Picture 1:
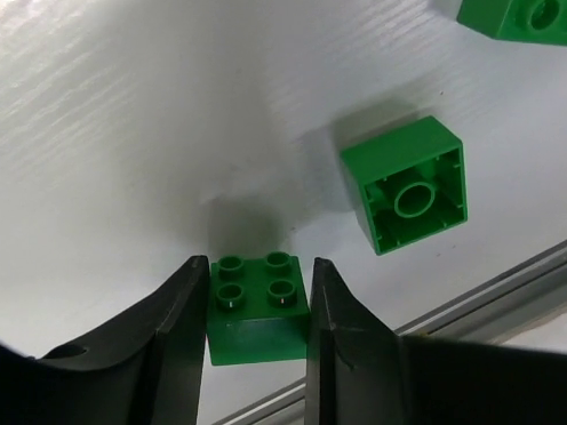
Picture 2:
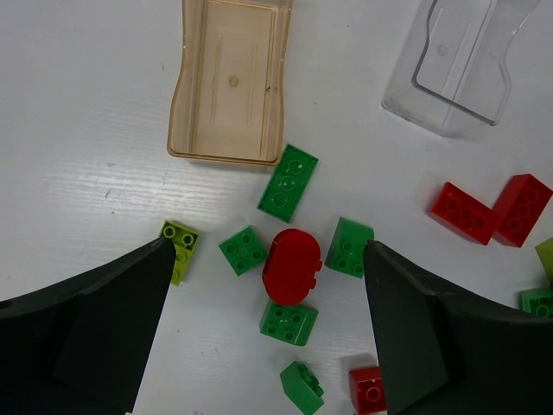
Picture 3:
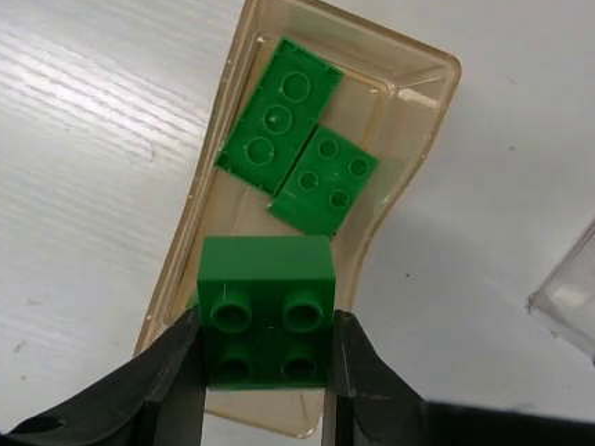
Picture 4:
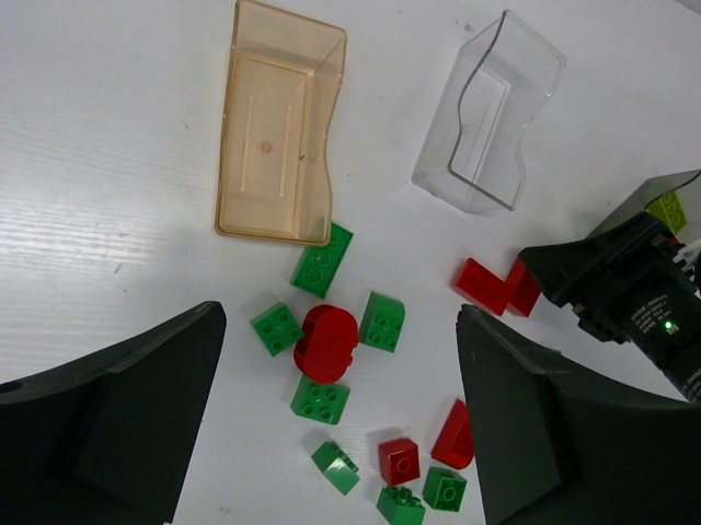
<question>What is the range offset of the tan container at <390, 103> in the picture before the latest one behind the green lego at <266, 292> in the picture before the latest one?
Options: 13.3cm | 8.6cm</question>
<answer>13.3cm</answer>
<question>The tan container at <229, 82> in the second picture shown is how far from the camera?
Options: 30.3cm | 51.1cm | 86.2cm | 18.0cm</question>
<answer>30.3cm</answer>
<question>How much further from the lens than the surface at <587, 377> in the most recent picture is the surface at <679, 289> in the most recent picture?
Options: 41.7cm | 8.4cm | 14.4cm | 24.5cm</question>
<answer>24.5cm</answer>
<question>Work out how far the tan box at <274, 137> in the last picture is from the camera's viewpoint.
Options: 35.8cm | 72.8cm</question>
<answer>35.8cm</answer>
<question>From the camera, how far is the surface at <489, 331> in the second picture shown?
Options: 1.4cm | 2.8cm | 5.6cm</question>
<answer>5.6cm</answer>
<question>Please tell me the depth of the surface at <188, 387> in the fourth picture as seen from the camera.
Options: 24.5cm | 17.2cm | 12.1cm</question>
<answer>12.1cm</answer>
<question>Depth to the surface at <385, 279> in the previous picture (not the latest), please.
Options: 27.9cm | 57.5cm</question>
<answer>27.9cm</answer>
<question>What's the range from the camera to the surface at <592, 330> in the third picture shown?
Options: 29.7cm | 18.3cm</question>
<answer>29.7cm</answer>
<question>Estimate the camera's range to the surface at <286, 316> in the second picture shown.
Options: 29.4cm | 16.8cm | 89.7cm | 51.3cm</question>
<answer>29.4cm</answer>
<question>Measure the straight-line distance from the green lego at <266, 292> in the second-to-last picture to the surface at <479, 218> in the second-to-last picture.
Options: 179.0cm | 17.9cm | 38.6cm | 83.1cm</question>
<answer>17.9cm</answer>
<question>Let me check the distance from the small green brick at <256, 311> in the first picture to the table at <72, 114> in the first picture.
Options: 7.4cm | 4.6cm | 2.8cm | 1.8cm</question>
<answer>7.4cm</answer>
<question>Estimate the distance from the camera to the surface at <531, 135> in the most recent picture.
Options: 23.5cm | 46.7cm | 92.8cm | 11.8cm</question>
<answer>46.7cm</answer>
